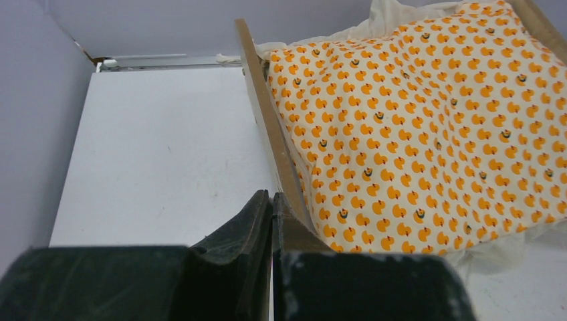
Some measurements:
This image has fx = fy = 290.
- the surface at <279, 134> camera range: 281 mm
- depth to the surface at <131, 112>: 593 mm
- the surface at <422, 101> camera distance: 385 mm
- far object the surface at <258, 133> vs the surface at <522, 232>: The surface at <258, 133>
